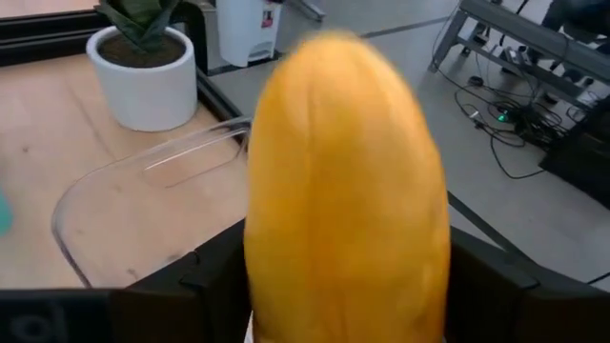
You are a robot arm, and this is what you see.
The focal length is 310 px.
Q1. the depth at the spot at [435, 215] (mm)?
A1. 70 mm

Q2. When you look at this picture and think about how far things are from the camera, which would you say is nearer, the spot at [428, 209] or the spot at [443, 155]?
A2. the spot at [428, 209]

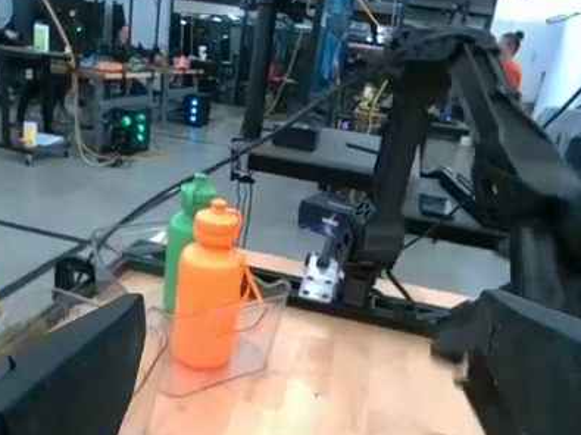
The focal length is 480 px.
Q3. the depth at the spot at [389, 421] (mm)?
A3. 523 mm

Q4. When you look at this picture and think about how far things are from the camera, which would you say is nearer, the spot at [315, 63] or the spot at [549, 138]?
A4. the spot at [549, 138]

